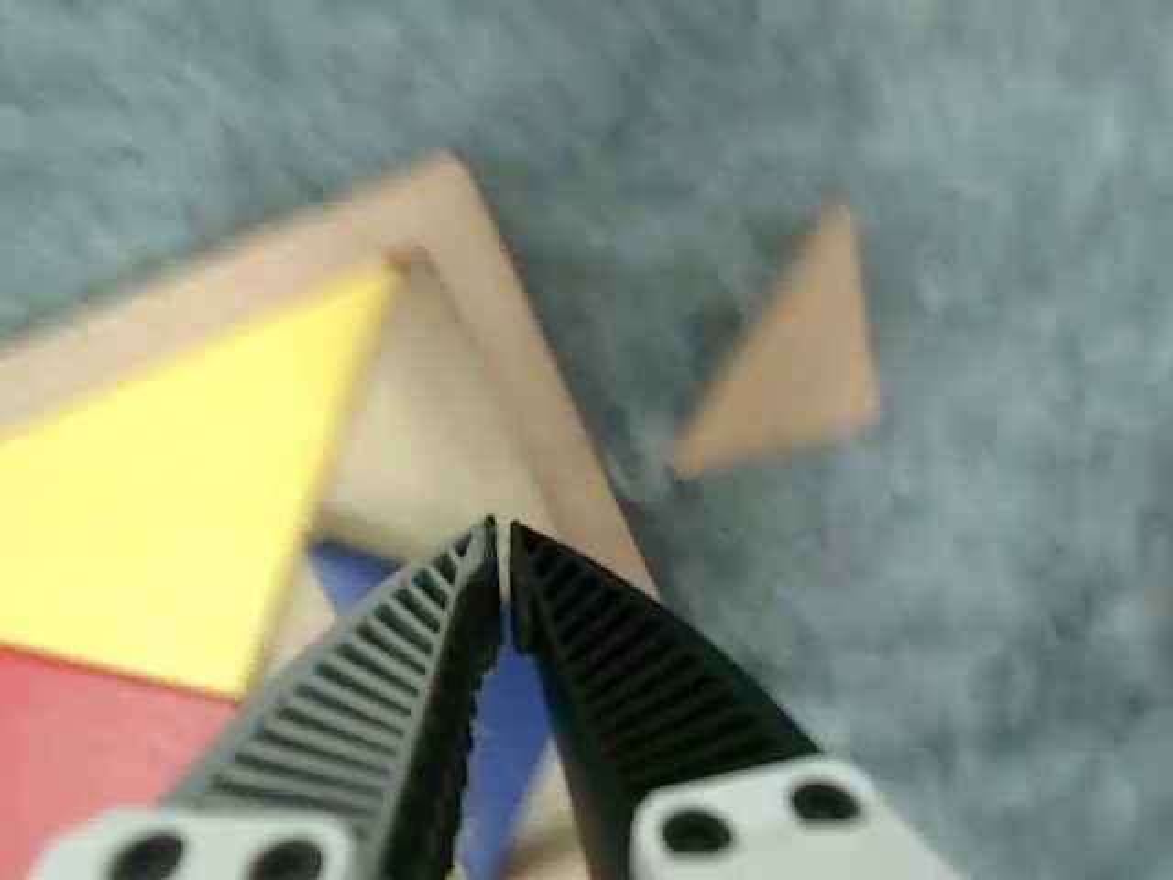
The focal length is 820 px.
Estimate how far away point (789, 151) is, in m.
0.13
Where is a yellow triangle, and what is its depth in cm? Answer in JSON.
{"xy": [167, 497], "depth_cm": 12.4}
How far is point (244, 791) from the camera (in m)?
0.08
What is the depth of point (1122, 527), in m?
0.15
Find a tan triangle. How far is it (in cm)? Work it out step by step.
Position in the image: (790, 367)
Edges: (746, 330), (875, 414)
Apparent span = √((875 − 746)² + (414 − 330)²) = 154 px
Actual span ≈ 2.5 cm
Distance = focal length × actual span ÷ apparent span = 820 × 2.5 ÷ 154 = 13.3 cm
